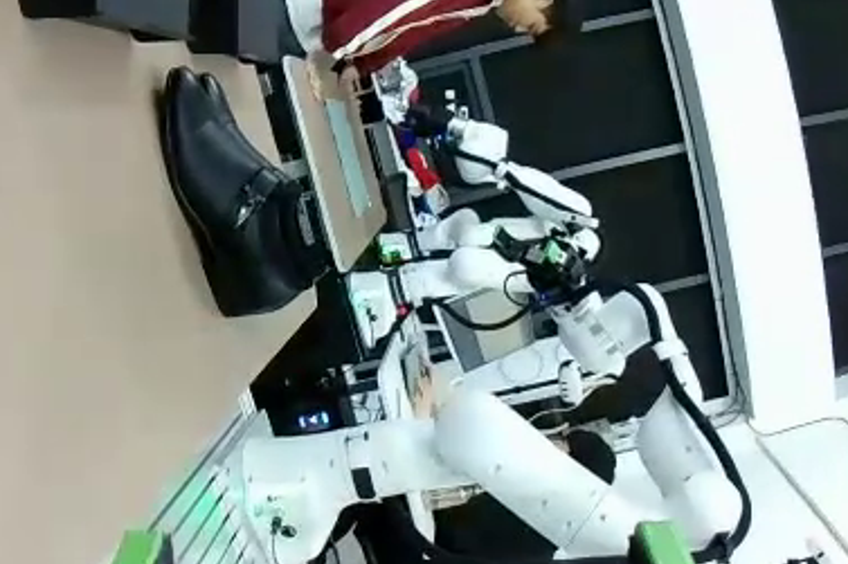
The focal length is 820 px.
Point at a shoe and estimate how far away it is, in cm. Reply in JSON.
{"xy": [257, 239], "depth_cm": 80.8}
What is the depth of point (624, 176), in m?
4.555
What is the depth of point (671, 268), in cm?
462.5
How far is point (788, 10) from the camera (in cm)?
389.9
